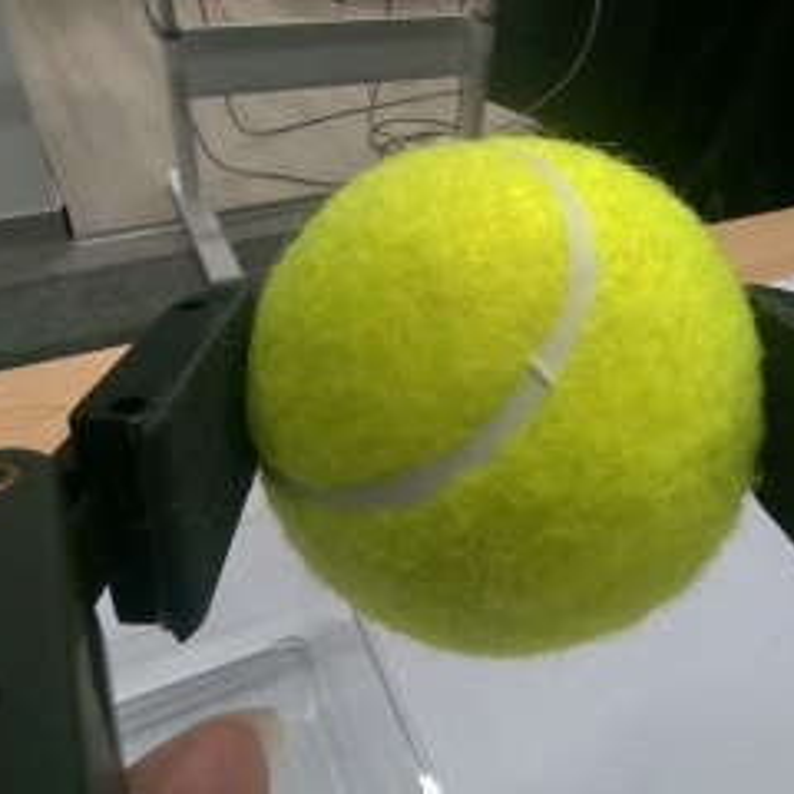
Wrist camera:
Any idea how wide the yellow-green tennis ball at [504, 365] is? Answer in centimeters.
6.5
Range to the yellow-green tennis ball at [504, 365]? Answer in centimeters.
7.8
